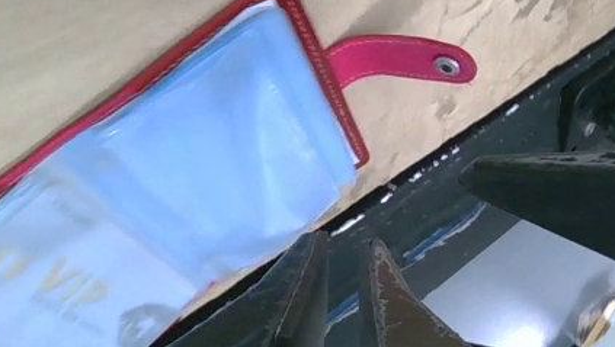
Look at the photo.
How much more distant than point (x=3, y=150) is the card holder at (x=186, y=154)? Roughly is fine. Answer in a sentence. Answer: Depth difference is 3cm.
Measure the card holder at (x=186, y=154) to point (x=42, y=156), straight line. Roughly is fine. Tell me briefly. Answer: About 4cm, straight-line.
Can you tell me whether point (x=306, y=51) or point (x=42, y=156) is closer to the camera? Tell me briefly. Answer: point (x=42, y=156)
